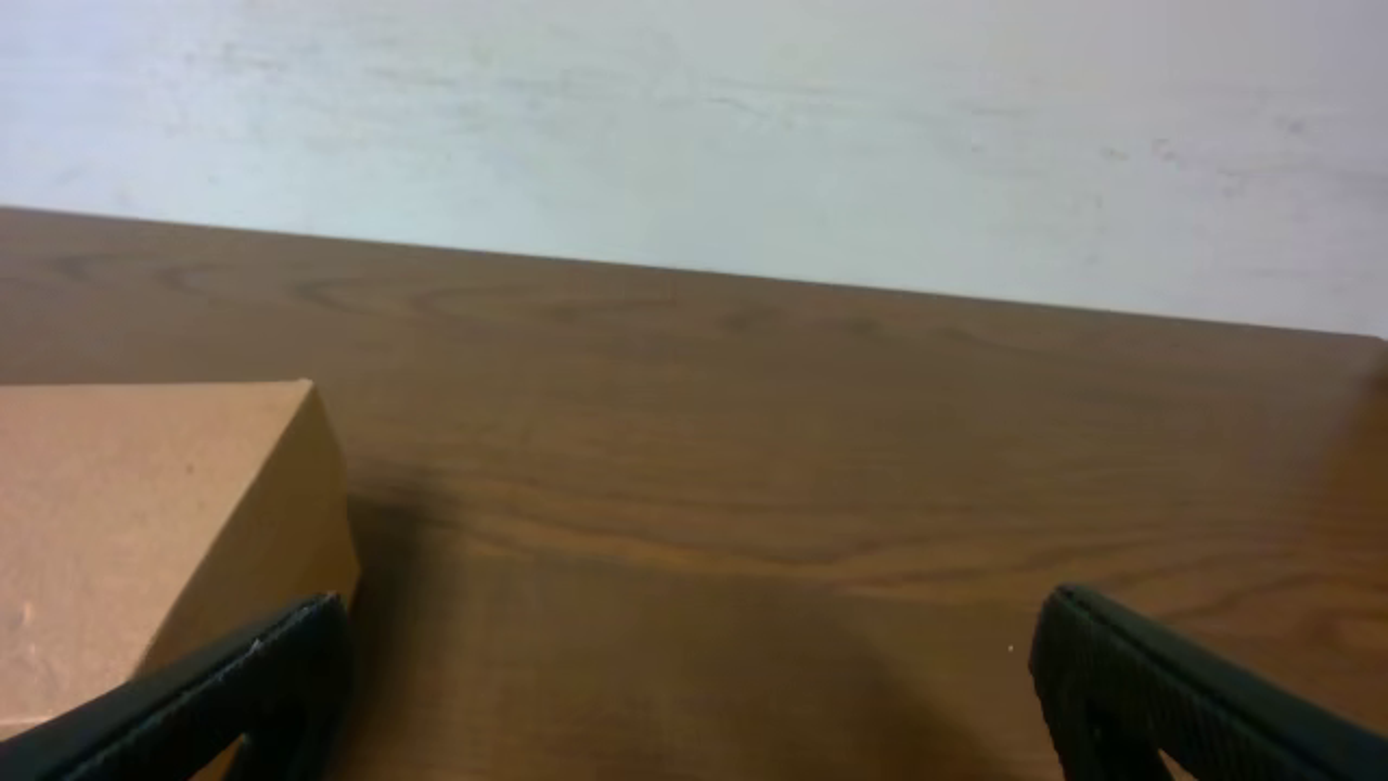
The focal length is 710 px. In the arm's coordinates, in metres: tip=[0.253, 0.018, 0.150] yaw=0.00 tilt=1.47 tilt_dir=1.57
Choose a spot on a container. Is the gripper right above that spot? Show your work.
Container: at (148, 504)
Going straight down, the gripper lands: below the image
Gap right in the image ≈ -0.148 m
Gap up in the image ≈ 0.085 m
Image right, in the arm's axes = (cos(yaw), sin(yaw)) = (cos(0.00), sin(0.00)) = (1.000, 0.000)
Image up, in the arm's axes = (-sin(yaw), cos(yaw)) = (0.000, 1.000)
Move = gap right · image right + gap up · image up = -0.148 · (1.000, 0.000) + 0.085 · (0.000, 1.000) = (-0.148, 0.085) m
New position = tip + move = (0.253, 0.018) + (-0.148, 0.085) = (0.105, 0.103) m
Distance to move = √((-0.148)² + 0.085²) = 0.171 m
Lined up (within 0.02 m)? 0.171 ≥ 0.02, so no
